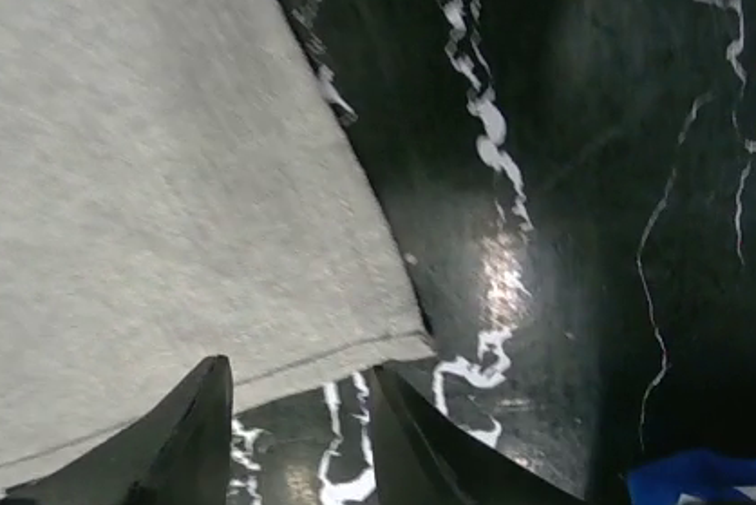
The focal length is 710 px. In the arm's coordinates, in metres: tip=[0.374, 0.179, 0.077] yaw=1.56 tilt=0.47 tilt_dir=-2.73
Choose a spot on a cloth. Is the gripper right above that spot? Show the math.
Cloth: pixel (695, 475)
Where the gripper would land: (340, 269)
Error right in the image ≈ 0.099 m
Error up in the image ≈ -0.045 m
Image right, in the arm's axes = (cos(yaw), sin(yaw)) = (cos(1.56), sin(1.56)) = (0.011, 1.000)
Image up, in the arm's axes = (-sin(yaw), cos(yaw)) = (-1.000, 0.011)
Move = error right · image right + error up · image up = 0.099 · (0.011, 1.000) + (-0.045) · (-1.000, 0.011) = (0.046, 0.099) m
Goal = tip + move = (0.374, 0.179) + (0.046, 0.099) = (0.420, 0.278) m
Distance to move = √(0.046² + 0.099²) = 0.109 m
Lined up (within 0.02 m)? 0.109 ≥ 0.02, so no
